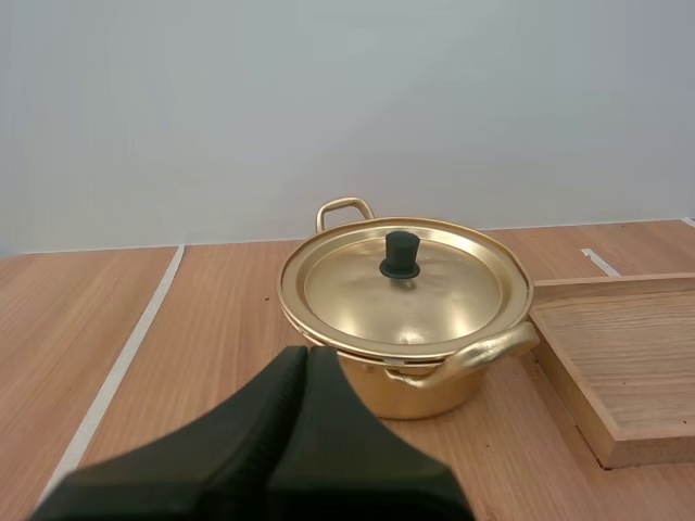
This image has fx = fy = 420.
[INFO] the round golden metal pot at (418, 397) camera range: 251 mm.
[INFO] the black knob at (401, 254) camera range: 274 mm.
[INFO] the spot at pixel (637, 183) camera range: 494 mm.
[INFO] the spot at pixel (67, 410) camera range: 283 mm.
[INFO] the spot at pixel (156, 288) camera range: 410 mm.
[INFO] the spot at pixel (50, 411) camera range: 282 mm.
